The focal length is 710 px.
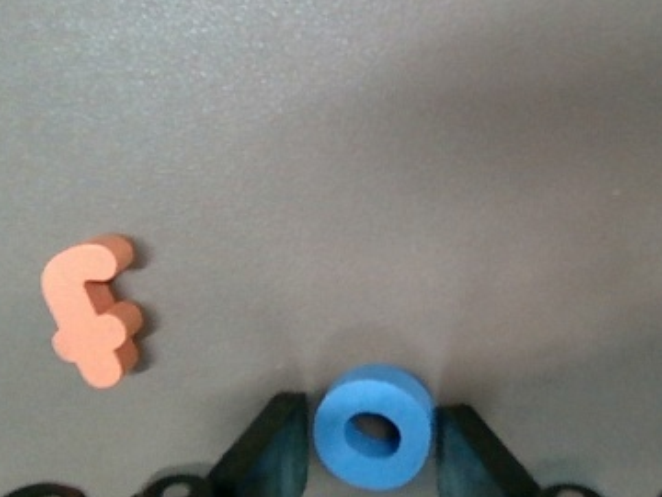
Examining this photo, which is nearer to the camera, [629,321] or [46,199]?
[629,321]

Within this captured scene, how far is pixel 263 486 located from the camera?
0.136 meters

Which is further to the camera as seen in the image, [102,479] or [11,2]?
[102,479]

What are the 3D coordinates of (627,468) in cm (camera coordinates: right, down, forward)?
(6.2, 4.6, 14.7)

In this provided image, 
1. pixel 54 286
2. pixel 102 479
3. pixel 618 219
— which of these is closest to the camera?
pixel 618 219

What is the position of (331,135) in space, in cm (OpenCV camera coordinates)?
(0.0, -2.2, 14.1)

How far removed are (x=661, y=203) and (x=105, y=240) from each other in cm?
11.2

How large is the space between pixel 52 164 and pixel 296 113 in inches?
2.14

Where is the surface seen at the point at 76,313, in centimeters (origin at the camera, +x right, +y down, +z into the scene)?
(-5.2, 1.3, 15.6)

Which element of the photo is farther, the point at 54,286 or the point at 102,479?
the point at 102,479

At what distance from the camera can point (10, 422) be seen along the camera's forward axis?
0.585 ft

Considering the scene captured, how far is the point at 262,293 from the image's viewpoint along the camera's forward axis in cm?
15.4

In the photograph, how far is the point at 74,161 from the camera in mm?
155

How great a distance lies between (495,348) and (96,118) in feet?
0.310

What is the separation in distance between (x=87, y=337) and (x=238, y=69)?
0.064 metres

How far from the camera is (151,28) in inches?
5.63

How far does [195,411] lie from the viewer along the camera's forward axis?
16.6 centimetres

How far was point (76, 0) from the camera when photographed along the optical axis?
5.71 inches

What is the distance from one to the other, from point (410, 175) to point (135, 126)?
0.057m

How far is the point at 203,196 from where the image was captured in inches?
5.94

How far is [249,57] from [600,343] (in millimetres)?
90

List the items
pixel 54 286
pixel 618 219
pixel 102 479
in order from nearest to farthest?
pixel 618 219 < pixel 54 286 < pixel 102 479

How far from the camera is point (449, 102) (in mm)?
133
